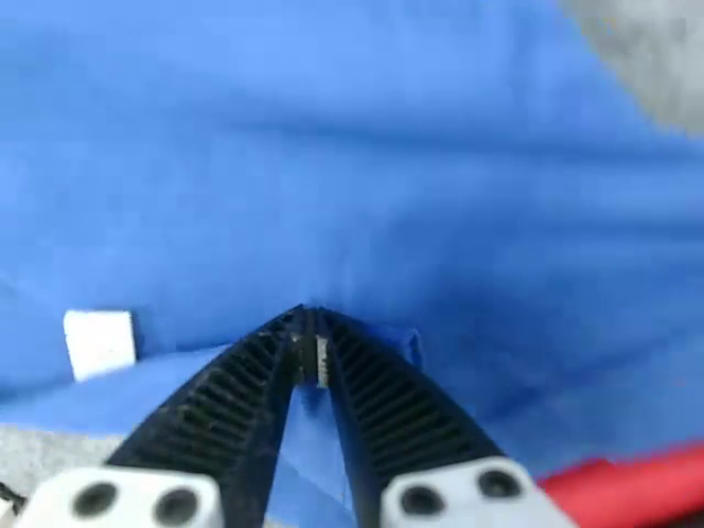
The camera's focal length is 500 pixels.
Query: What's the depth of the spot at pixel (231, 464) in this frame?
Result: 8.3 cm
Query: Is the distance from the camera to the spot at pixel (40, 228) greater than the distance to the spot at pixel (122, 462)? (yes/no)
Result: yes
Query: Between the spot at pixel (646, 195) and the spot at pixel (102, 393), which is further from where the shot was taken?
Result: the spot at pixel (102, 393)
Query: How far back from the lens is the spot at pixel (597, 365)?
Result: 13.1 cm
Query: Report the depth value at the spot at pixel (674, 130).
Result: 9.9 cm
